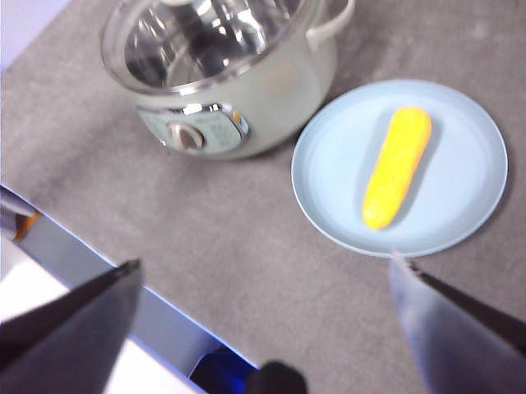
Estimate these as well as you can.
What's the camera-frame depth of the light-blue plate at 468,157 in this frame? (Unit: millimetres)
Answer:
Around 364 millimetres.
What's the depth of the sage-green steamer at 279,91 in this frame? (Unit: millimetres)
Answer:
Around 360 millimetres.
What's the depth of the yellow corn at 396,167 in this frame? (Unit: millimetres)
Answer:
Around 346 millimetres.
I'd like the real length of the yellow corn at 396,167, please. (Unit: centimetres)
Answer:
12.9 centimetres or so.
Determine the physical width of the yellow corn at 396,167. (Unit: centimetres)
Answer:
Roughly 3.7 centimetres.
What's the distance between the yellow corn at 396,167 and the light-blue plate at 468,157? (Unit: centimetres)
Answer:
It's about 7.9 centimetres.
